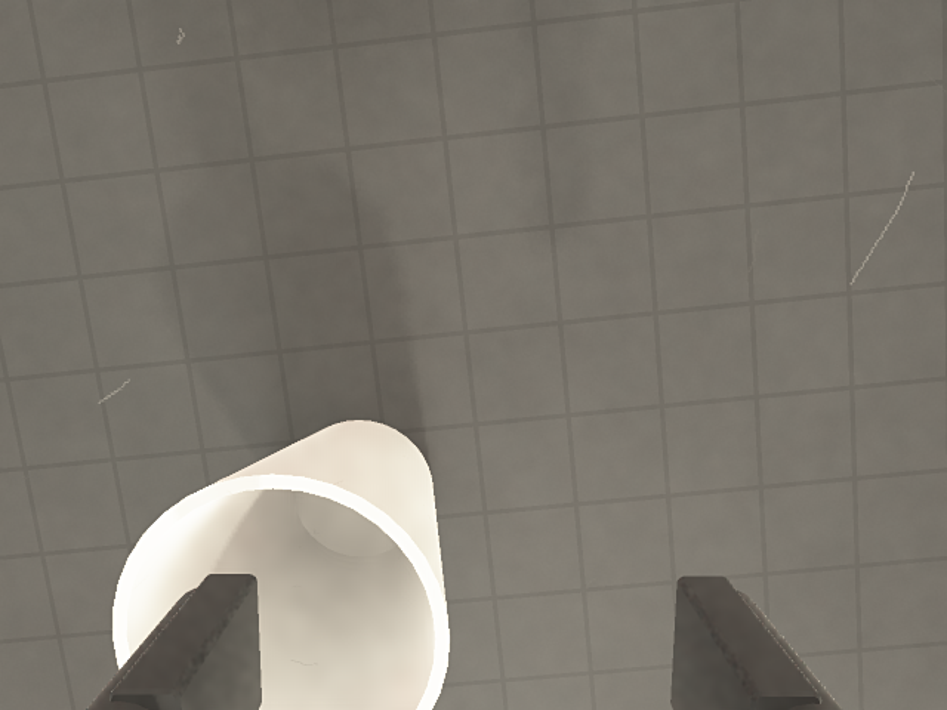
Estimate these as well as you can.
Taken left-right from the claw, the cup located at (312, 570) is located five centimetres left.
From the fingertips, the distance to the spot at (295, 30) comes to nineteen centimetres.
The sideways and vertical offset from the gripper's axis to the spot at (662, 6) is six centimetres right and fifteen centimetres up.
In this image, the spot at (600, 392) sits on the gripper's right.
